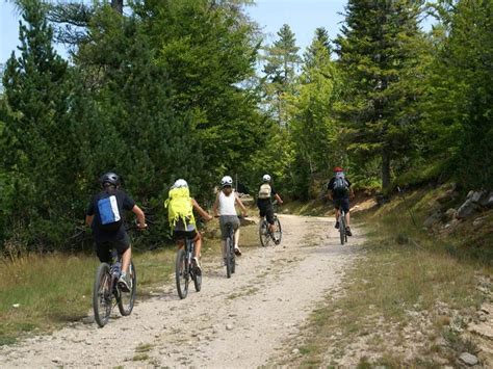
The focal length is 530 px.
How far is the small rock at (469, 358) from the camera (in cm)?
523.4
